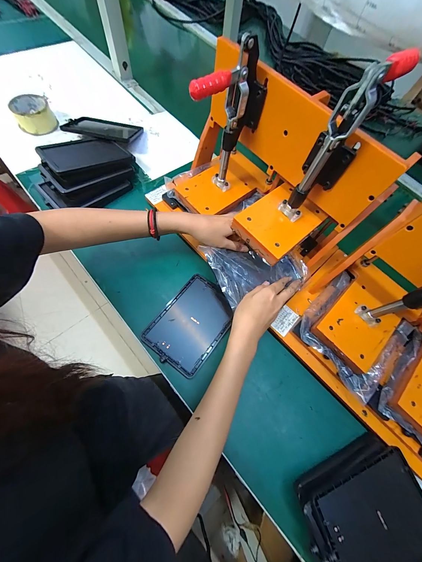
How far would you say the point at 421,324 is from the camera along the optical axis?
0.385 metres

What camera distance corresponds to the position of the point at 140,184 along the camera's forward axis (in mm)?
531

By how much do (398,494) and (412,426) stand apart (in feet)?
0.314

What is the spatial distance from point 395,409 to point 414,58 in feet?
1.483

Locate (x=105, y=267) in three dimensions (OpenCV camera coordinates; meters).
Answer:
(-0.219, -0.028, 0.450)

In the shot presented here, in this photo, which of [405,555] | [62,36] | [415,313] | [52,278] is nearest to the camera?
[405,555]

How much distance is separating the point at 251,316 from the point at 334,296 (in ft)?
0.647

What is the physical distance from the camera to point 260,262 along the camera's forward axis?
1.390ft

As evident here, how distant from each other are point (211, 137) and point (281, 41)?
85.3 centimetres

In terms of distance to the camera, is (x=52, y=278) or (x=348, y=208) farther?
(x=52, y=278)

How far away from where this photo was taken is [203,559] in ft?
1.520

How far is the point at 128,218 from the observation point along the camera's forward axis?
0.344 m

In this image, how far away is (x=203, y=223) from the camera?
36.6 cm

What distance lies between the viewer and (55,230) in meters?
0.316

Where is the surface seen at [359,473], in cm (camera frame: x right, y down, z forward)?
(21.0, 27.3, 29.3)

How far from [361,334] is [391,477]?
0.201m

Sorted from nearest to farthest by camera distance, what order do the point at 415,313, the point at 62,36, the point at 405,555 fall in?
the point at 405,555, the point at 415,313, the point at 62,36

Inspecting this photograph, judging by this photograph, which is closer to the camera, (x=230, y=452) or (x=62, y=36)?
(x=230, y=452)

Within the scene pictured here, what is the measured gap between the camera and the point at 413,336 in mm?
384

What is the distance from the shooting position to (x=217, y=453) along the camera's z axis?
0.260 metres

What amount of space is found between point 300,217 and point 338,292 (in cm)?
16.5

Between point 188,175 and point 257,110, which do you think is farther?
point 188,175

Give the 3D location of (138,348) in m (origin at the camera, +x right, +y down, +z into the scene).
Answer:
(-0.354, 0.330, 1.041)
